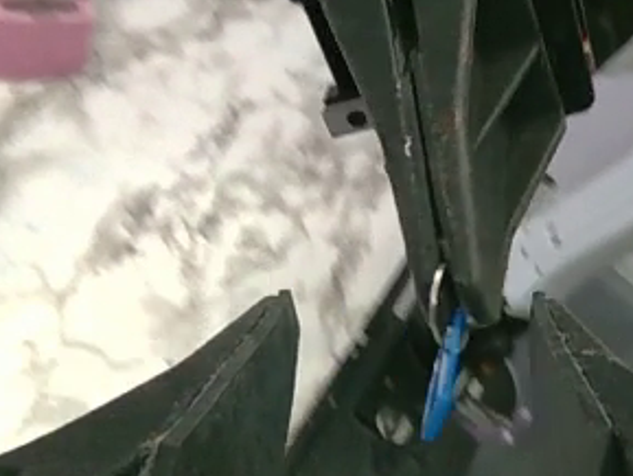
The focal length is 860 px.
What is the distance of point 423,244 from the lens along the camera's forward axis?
0.584ft

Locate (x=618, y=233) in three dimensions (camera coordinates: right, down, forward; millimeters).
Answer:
(206, -3, 564)

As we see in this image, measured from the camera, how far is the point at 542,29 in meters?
0.217

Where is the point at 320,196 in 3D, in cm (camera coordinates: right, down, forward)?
(0.6, -3.9, 81.5)

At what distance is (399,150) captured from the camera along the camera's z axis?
0.597ft

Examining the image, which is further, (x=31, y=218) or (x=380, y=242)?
(x=380, y=242)

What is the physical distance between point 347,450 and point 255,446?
59.4cm

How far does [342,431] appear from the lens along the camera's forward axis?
0.702 metres

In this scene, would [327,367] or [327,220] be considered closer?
[327,367]

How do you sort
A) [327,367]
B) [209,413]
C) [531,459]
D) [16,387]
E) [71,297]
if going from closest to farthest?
[209,413] → [16,387] → [71,297] → [327,367] → [531,459]

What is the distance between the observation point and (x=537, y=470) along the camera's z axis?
77.2 cm

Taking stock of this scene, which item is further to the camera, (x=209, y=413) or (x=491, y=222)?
(x=491, y=222)

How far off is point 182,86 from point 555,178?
1.421 ft

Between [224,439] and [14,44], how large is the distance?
65.1cm

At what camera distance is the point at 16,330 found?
630mm

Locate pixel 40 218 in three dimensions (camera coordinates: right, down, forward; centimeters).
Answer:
(-20.3, -1.5, 67.8)

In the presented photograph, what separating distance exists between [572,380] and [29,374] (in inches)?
22.38

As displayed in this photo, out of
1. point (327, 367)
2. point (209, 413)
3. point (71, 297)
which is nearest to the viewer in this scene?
point (209, 413)

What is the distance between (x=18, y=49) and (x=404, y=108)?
584mm

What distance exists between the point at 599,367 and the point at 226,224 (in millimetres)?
656

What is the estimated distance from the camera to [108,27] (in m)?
0.796

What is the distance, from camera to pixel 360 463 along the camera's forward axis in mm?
695

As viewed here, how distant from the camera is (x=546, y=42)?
0.719 feet
